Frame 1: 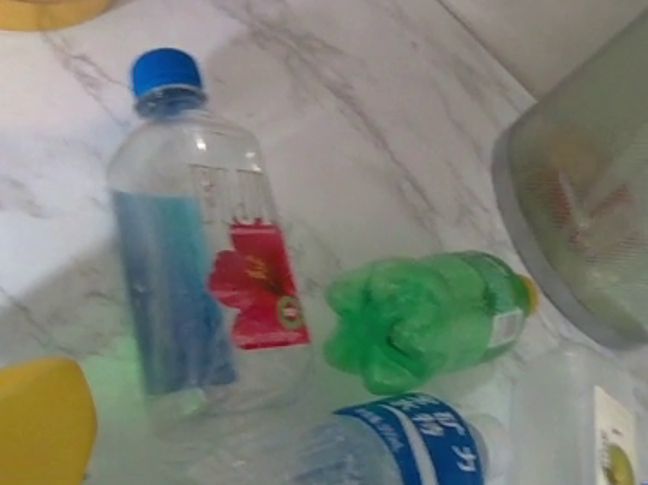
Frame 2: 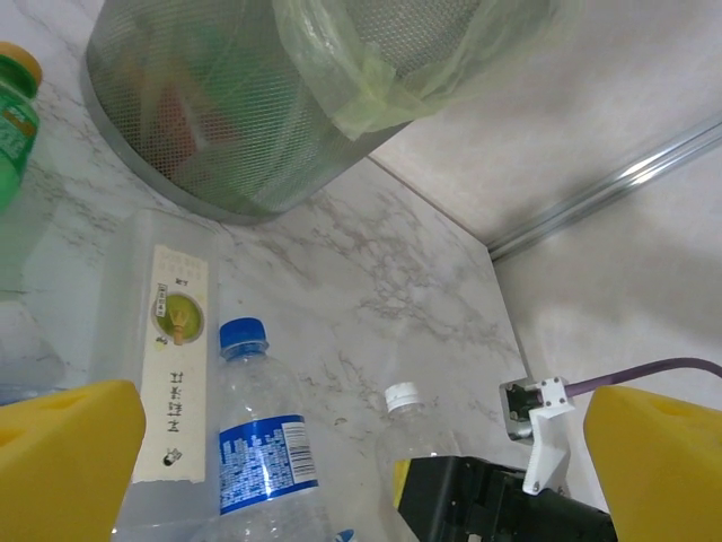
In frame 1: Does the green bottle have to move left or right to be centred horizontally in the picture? left
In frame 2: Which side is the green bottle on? left
